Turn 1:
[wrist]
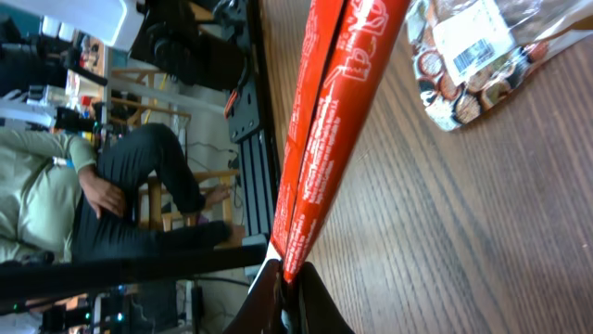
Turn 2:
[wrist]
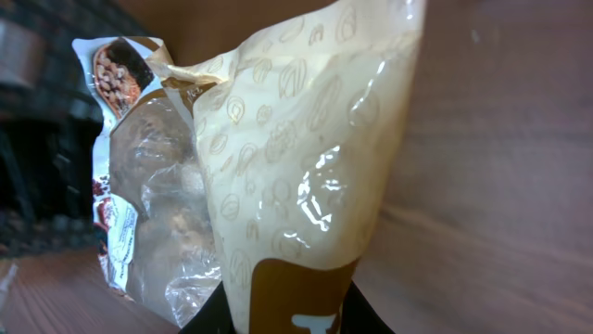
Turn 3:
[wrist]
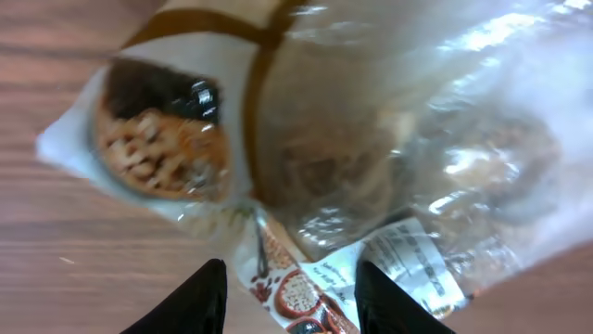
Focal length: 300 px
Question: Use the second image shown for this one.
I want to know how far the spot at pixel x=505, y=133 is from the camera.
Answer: 25.5cm.

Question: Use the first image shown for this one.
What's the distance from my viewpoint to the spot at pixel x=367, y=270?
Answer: 27.6cm.

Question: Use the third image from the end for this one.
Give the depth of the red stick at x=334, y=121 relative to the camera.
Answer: 6.2cm.

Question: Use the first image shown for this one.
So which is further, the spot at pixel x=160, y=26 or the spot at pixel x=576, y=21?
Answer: The spot at pixel x=160, y=26.

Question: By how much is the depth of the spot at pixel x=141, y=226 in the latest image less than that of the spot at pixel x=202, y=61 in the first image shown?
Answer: 24.1cm.

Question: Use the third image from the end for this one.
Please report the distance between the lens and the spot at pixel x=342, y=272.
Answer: 29.6cm.

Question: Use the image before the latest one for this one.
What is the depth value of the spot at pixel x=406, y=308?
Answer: 26.3cm.

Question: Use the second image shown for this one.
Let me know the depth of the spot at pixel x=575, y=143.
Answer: 23.1cm.

